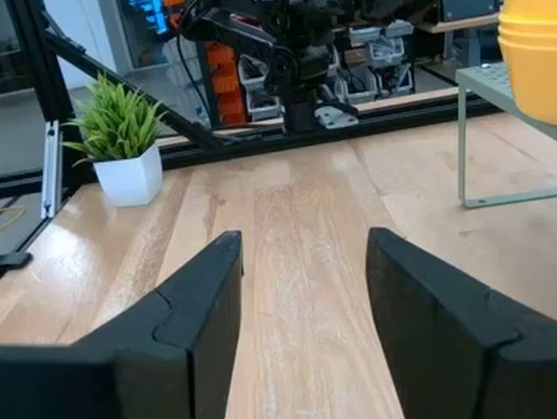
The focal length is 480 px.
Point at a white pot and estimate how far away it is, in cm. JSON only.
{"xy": [130, 174], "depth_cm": 60.4}
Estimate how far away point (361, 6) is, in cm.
51.3
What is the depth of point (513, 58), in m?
0.273
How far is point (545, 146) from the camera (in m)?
0.562
